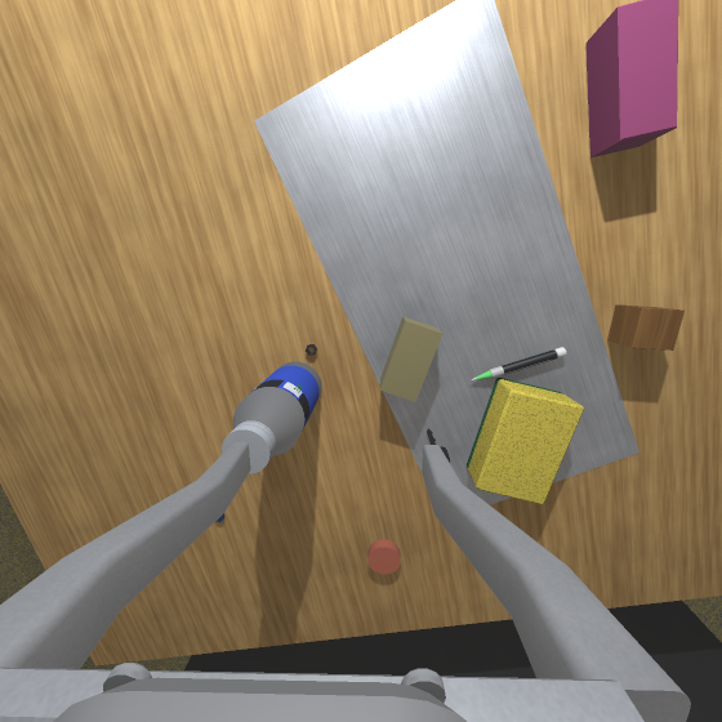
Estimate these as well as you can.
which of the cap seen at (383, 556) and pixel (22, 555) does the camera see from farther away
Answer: pixel (22, 555)
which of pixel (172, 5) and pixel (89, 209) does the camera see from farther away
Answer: pixel (89, 209)
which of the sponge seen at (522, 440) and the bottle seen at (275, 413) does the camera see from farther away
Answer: the sponge
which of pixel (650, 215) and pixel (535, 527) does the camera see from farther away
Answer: pixel (535, 527)
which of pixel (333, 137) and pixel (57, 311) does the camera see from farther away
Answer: pixel (57, 311)
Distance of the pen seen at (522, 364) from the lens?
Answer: 0.306 metres
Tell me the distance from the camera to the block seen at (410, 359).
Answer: 0.285 metres
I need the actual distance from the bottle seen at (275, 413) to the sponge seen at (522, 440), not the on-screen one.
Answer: 0.209 metres
